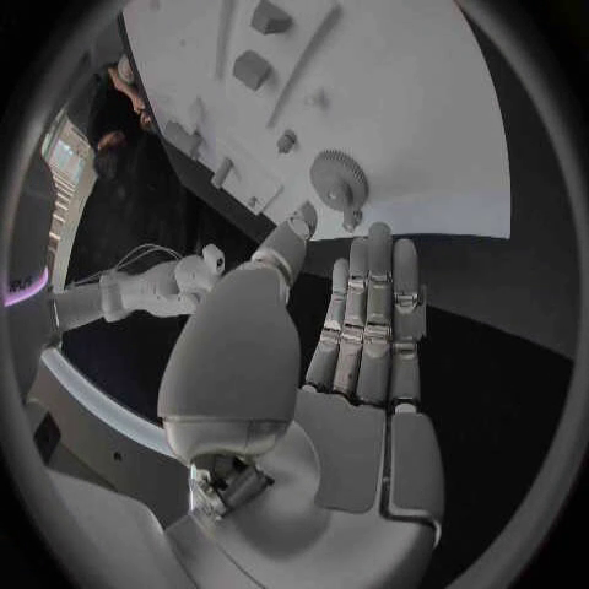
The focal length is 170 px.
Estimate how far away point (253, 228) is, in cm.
51.4
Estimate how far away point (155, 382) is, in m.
1.032
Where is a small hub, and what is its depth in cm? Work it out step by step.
Position in the image: (340, 180)
Opposite edges: (316, 156), (361, 208)
Span in pixels = √((361 - 316)² + (208 - 156)²) = 69 px
Actual span ≈ 5.8 cm
Distance = focal length × actual span / span in pixels = 170 × 5.8 / 69 = 14.3 cm
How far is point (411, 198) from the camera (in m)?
0.117
